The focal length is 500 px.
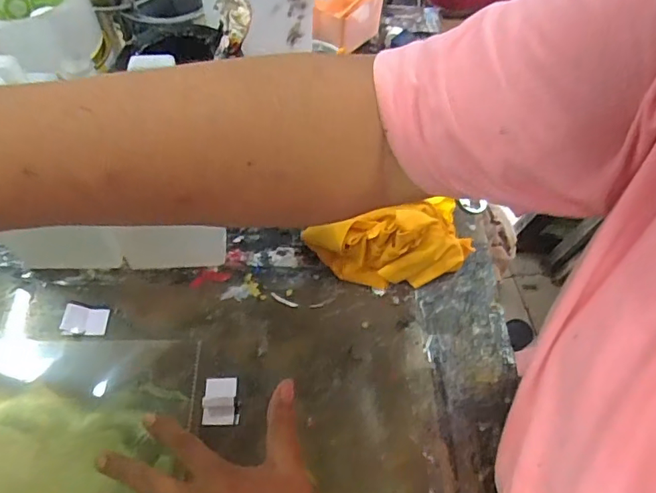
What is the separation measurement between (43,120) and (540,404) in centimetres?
30.2

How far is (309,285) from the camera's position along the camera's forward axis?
50.3 centimetres

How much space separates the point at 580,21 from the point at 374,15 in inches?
21.18

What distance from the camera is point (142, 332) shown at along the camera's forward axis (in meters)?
0.469

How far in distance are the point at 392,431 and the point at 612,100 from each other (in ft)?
1.024

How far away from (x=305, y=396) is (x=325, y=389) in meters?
0.019

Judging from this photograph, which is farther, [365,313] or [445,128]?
[365,313]

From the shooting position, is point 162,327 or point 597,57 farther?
point 162,327

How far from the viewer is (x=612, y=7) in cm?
21.9

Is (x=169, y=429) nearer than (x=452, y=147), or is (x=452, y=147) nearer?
(x=452, y=147)

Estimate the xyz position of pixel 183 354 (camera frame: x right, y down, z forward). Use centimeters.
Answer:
(-13.1, 9.7, 45.4)

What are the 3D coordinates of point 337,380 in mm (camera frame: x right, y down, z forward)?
(9, 121, 451)

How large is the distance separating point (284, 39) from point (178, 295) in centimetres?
27.5

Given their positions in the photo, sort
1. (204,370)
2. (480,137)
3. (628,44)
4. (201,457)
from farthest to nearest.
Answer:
(204,370), (201,457), (480,137), (628,44)

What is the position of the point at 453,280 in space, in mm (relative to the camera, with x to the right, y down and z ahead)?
(128, 34, 512)

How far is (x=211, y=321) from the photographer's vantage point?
47.6 centimetres

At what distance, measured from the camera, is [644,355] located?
0.232 meters

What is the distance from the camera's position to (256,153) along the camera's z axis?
215mm

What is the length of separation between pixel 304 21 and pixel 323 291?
0.272m

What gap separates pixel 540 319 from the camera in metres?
1.410

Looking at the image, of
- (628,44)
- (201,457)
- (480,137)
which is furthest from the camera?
(201,457)

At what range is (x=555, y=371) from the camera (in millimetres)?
296

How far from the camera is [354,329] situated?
0.482 metres
